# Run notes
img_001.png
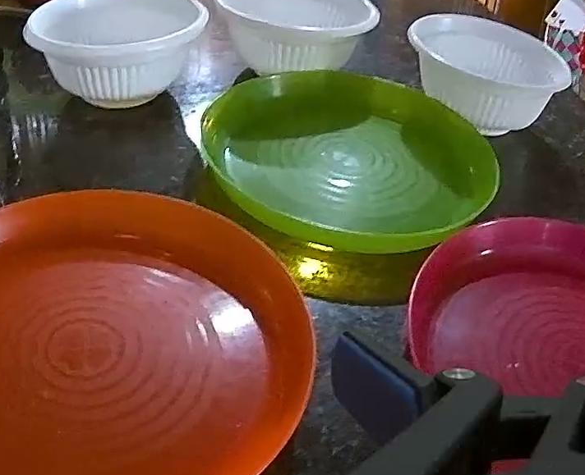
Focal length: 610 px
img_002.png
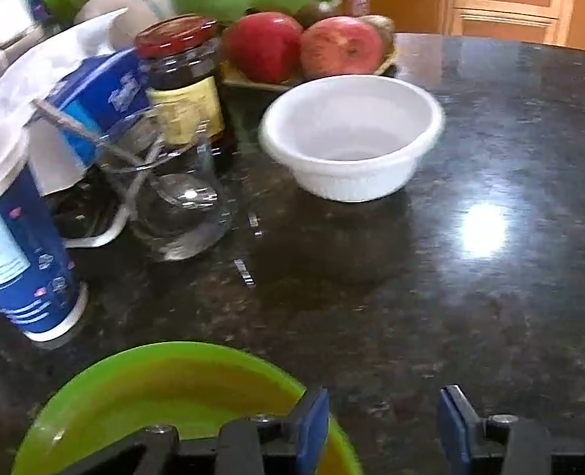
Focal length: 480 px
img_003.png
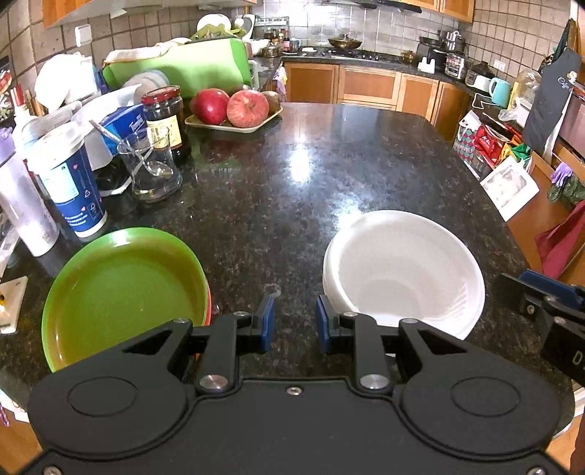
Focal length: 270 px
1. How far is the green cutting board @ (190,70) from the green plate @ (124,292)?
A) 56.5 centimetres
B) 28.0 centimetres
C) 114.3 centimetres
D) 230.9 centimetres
A
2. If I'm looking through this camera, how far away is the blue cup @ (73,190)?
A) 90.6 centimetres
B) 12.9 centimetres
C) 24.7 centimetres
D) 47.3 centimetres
C
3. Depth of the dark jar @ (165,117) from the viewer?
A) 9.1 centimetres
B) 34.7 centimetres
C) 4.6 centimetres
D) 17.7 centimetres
B
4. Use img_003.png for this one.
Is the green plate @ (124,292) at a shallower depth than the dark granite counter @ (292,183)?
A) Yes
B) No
A
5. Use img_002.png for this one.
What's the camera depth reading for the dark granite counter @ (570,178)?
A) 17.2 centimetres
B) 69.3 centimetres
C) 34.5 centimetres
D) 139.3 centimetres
C
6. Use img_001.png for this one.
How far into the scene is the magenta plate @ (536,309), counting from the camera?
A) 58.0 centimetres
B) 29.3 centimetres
B
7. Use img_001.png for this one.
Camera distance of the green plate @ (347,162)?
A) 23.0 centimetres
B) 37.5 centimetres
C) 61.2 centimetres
B
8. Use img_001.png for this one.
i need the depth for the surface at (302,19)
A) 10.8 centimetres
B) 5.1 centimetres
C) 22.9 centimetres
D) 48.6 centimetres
D
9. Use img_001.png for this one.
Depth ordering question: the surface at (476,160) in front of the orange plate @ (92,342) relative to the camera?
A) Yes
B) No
B
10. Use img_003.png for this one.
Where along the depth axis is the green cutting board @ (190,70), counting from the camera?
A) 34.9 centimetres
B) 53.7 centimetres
B
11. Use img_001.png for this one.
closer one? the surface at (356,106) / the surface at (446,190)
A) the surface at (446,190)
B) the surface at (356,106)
A
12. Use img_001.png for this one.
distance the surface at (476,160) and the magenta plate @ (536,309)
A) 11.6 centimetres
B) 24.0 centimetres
A
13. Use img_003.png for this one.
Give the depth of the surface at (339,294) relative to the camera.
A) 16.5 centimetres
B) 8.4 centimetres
A
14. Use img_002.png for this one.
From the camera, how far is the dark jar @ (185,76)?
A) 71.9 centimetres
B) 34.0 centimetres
B
